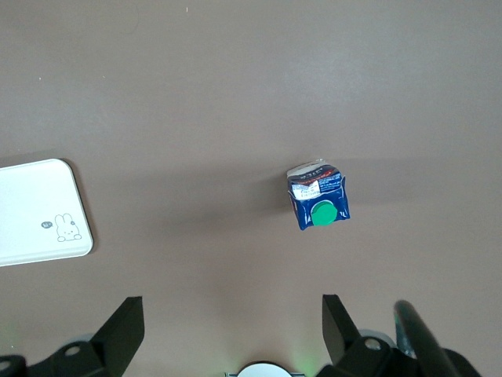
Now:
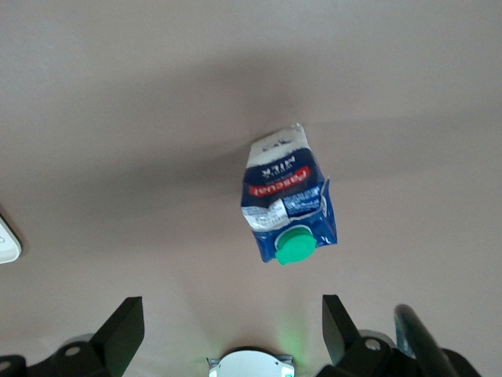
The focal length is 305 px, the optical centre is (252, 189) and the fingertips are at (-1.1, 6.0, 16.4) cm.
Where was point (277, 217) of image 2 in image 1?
[314, 191]
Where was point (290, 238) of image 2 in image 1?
[321, 205]
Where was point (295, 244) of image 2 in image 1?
[324, 210]
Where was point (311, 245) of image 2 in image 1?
[334, 213]
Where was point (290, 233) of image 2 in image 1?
[321, 203]
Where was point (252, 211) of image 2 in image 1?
[299, 187]
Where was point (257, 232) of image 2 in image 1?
[300, 200]
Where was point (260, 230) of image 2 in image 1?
[302, 199]
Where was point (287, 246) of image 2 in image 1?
[319, 210]
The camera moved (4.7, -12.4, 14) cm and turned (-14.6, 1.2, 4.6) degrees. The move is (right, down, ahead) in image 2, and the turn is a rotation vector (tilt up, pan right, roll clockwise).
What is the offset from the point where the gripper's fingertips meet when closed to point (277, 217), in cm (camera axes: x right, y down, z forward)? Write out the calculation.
Match in image 1: (314, 191)
Lens distortion: small
Without the rotation = (314, 191) rotated by (14.6, -1.2, -4.6) degrees = (306, 107)
Disparity in y = 107 - 217 = -110 px
Pixels from centre = 107 - 189 = -82 px
Depth = (focal length × move down - pixels from centre × move ahead) / disparity = (305 × (-12.4) - (-82) × 14) / (-110) = (-3782 - (-1148)) / (-110) = -2634 / (-110) = 23.9 cm
Right of the camera = (x - centre x) × depth / focal length = (277 - 252) × 23.9 / 305 = 2.0 cm
Down from the camera = (y - centre y) × depth / focal length = (217 - 189) × 23.9 / 305 = 2.2 cm
From the fingertips = (right, down, depth) - fingertips = (2.0, 2.2, 23.9) - (-1.1, 6.0, 16.4) = (3.1, -3.8, 7.5) cm
Would closing now pinch that exact spot? no
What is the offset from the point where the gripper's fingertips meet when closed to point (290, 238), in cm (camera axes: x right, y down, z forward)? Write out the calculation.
Match in image 1: (321, 205)
Lens distortion: small
Without the rotation = (321, 205) rotated by (14.6, -1.2, -4.6) degrees = (314, 121)
Disparity in y = 121 - 238 = -117 px
Pixels from centre = 121 - 189 = -68 px
Depth = (focal length × move down - pixels from centre × move ahead) / disparity = (305 × (-12.4) - (-68) × 14) / (-117) = (-3782 - (-952)) / (-117) = -2830 / (-117) = 24.2 cm
Right of the camera = (x - centre x) × depth / focal length = (290 - 252) × 24.2 / 305 = 3.0 cm
Down from the camera = (y - centre y) × depth / focal length = (238 - 189) × 24.2 / 305 = 3.9 cm
From the fingertips = (right, down, depth) - fingertips = (3.0, 3.9, 24.2) - (-1.1, 6.0, 16.4) = (4.1, -2.1, 7.8) cm
Would closing now pinch that exact spot? no
